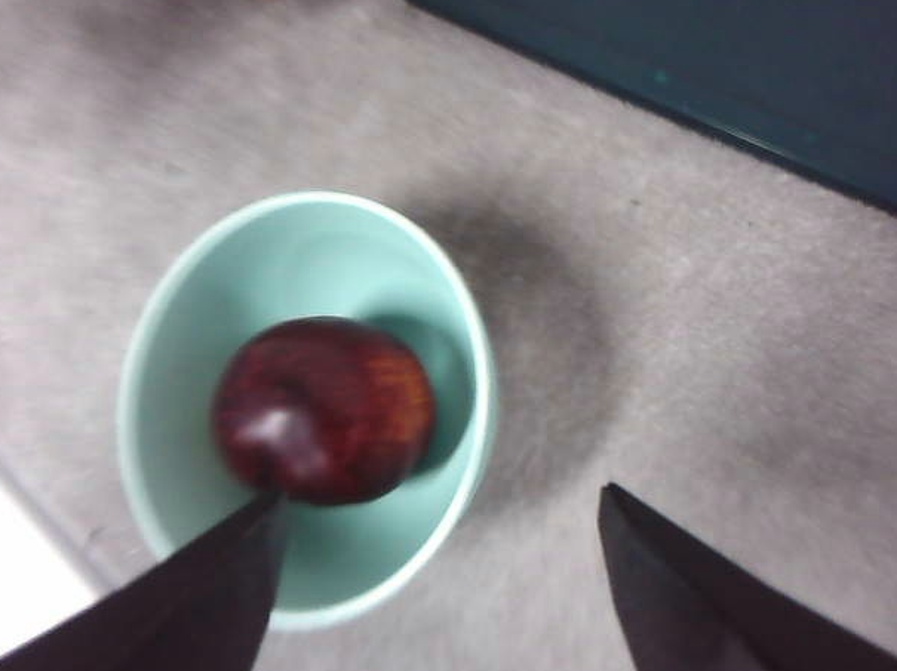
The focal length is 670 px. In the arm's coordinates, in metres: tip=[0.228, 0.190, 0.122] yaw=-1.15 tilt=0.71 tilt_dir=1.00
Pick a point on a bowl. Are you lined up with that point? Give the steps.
Bowl: pixel (177, 379)
Going straight down, the gripper lands at: (571, 500)
Offset right in the picture ≈ -0.109 m
Offset up in the picture ≈ 0.035 m
Picture right, in the arm's axes = (cos(yaw), sin(yaw)) = (cos(-1.15), sin(-1.15)) = (0.408, -0.913)
Picture up, in the arm's axes = (-sin(yaw), cos(yaw)) = (0.913, 0.408)
Move = offset right × picture right + offset up × picture up = -0.109 × (0.408, -0.913) + 0.035 × (0.913, 0.408) = (-0.013, 0.114) m
Target = tip + move = (0.228, 0.190) + (-0.013, 0.114) = (0.215, 0.304) m
Length of the move = √((-0.013)² + 0.114²) = 0.115 m
Lined up (within 0.02 m)? 0.115 ≥ 0.02, so no
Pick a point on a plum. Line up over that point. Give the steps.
Plum: pixel (323, 411)
Going straight down, the gripper lands at: (571, 500)
Offset right in the picture ≈ -0.053 m
Offset up in the picture ≈ 0.024 m
Picture right, in the arm's axes = (cos(yaw), sin(yaw)) = (cos(-1.15), sin(-1.15)) = (0.408, -0.913)
Picture up, in the arm's axes = (-sin(yaw), cos(yaw)) = (0.913, 0.408)
Move = offset right × picture right + offset up × picture up = -0.053 × (0.408, -0.913) + 0.024 × (0.913, 0.408) = (0.000, 0.058) m
Target = tip + move = (0.228, 0.190) + (0.000, 0.058) = (0.228, 0.248) m
Length of the move = √(0.000² + 0.058²) = 0.058 m
Already lined up (within 0.02 m)? 0.058 ≥ 0.02, so no
